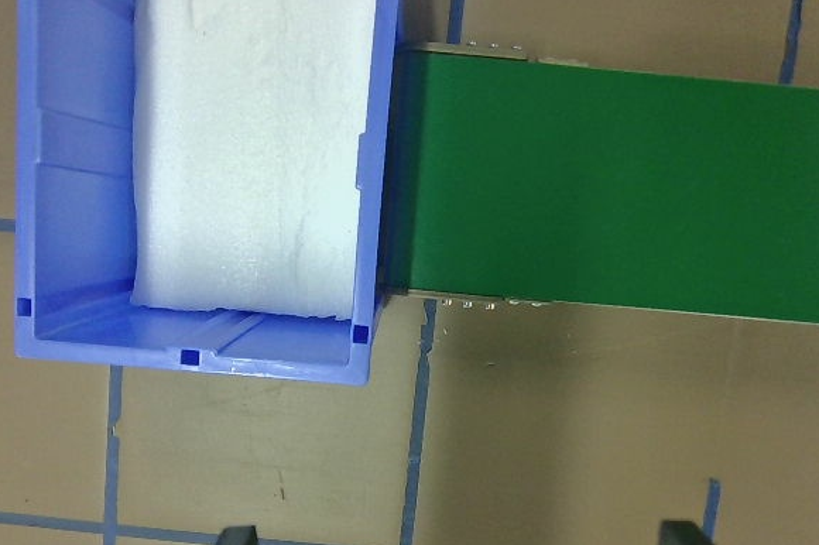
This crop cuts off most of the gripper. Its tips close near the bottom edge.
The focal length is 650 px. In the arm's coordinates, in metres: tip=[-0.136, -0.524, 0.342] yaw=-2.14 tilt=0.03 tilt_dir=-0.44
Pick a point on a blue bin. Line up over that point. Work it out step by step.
Blue bin: pixel (76, 253)
Going straight down, the gripper lands at: (423, 341)
Offset right in the picture ≈ -0.215 m
Offset up in the picture ≈ 0.074 m
Picture right, in the arm's axes = (cos(yaw), sin(yaw)) = (cos(-2.14), sin(-2.14)) = (-0.539, -0.842)
Picture up, in the arm's axes = (-sin(yaw), cos(yaw)) = (0.842, -0.539)
Move = offset right × picture right + offset up × picture up = -0.215 × (-0.539, -0.842) + 0.074 × (0.842, -0.539) = (0.178, 0.141) m
Target = tip + move = (-0.136, -0.524) + (0.178, 0.141) = (0.042, -0.383) m
Distance to move = √(0.178² + 0.141²) = 0.227 m
Lined up before moving (within 0.02 m)? 0.227 ≥ 0.02, so no
